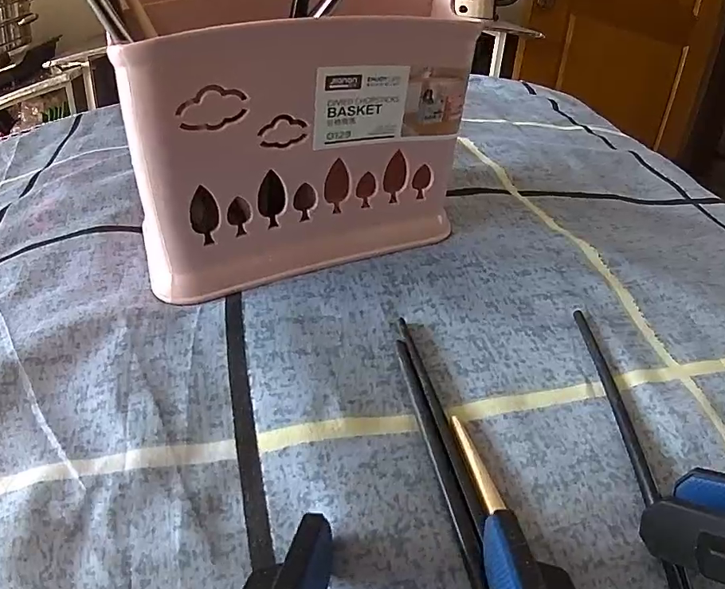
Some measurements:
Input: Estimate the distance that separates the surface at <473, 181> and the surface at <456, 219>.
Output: 0.053 m
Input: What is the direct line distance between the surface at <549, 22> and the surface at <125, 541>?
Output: 1.509 m
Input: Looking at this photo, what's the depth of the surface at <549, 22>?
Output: 1.194 m
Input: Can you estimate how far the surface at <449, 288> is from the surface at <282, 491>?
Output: 0.112 m
